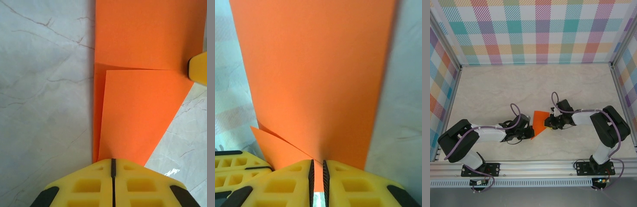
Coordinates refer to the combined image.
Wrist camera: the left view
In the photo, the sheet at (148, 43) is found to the right of the gripper.
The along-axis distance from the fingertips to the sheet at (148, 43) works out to 3.5 cm.
